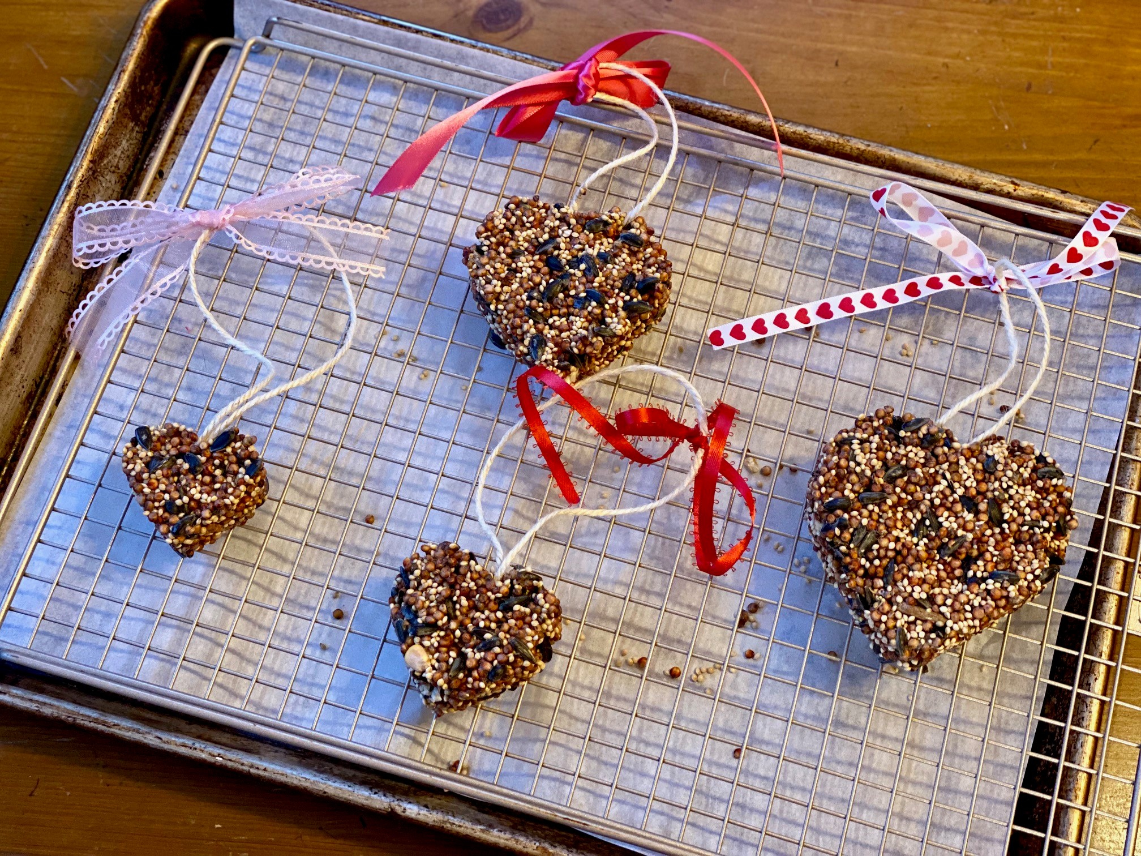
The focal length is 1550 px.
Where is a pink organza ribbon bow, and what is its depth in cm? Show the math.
Position in the image: (186, 227)
Opposite edges: (79, 266), (382, 230)
Span in pixels = sqrt((382 - 79)^2 + (266 - 230)^2) = 305 px
Real span: about 12.6 cm
Depth = focal length * real span / span in pixels = 1550 * 12.6 / 305 = 64.0 cm
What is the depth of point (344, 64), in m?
0.668
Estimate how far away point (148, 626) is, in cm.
61.9
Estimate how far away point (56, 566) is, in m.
0.621
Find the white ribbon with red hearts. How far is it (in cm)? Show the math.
Position in the image: (957, 250)
Opposite edges: (711, 329), (1128, 209)
Span in pixels = sqrt((1128 - 711)^2 + (329 - 209)^2) = 434 px
Real span: about 17.9 cm
Depth = focal length * real span / span in pixels = 1550 * 17.9 / 434 = 63.9 cm
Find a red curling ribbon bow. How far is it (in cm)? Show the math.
Position in the image: (553, 91)
Opposite edges: (372, 191), (732, 54)
Span in pixels = sqrt((732 - 372)^2 + (191 - 54)^2) = 385 px
Real span: about 16.0 cm
Depth = focal length * real span / span in pixels = 1550 * 16.0 / 385 = 64.4 cm
